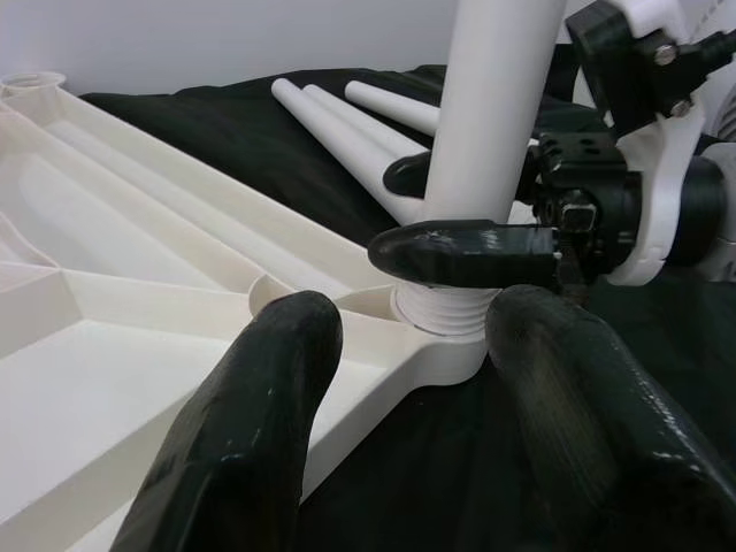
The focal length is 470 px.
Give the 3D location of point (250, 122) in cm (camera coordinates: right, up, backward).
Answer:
(-12.4, 15.2, -46.2)

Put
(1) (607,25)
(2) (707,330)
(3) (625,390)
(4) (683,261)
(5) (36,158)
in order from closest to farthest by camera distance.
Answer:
(3) (625,390) < (1) (607,25) < (4) (683,261) < (2) (707,330) < (5) (36,158)

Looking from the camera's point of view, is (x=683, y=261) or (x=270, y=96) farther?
(x=270, y=96)

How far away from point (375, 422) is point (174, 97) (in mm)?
467

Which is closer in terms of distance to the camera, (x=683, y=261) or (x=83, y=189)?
(x=683, y=261)

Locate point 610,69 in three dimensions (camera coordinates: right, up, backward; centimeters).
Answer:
(7.3, 6.4, -14.4)

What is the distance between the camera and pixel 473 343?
0.666ft

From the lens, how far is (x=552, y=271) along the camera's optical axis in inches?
6.57

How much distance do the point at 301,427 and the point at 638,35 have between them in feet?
0.484

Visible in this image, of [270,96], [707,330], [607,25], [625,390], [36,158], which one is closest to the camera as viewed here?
[625,390]

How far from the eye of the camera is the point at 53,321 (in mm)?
213

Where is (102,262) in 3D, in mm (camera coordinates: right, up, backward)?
(-158, 8, -269)

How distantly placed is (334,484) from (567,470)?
0.133 m

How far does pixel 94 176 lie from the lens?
0.325 m

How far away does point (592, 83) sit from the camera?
15.1 centimetres

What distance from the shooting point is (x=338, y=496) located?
0.578ft

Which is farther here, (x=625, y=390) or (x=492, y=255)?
(x=492, y=255)

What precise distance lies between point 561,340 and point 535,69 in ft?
0.385

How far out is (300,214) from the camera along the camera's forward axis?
0.320 m

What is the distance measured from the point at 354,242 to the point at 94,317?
14.8 centimetres

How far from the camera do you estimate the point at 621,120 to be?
0.503 ft

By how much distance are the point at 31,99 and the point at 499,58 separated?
0.452 metres

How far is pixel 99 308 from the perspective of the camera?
220 mm
